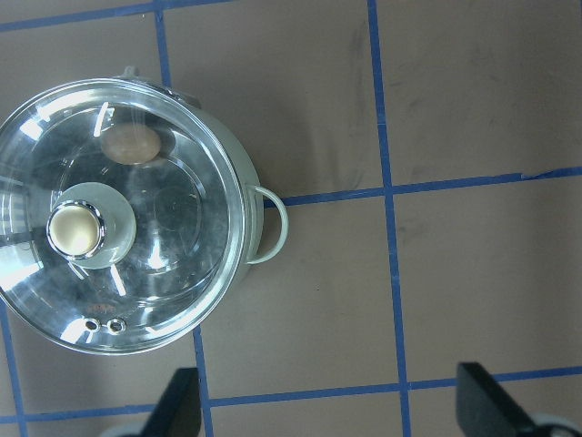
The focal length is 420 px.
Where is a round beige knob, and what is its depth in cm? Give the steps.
Location: (75, 232)
Edge pixels: (47, 230), (101, 230)
Span in pixels = 101 - 47 = 54 px
Physical span ~ 3.9 cm
Depth = focal length * physical span / span in pixels = 420 * 3.9 / 54 = 30.3 cm
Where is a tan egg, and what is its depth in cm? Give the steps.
Location: (130, 143)
Edge pixels: (102, 143), (160, 143)
Span in pixels = 160 - 102 = 58 px
Physical span ~ 5.8 cm
Depth = focal length * physical span / span in pixels = 420 * 5.8 / 58 = 42.0 cm
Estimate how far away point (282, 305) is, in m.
0.503
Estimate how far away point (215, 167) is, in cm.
36.6
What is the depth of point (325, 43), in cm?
47.4
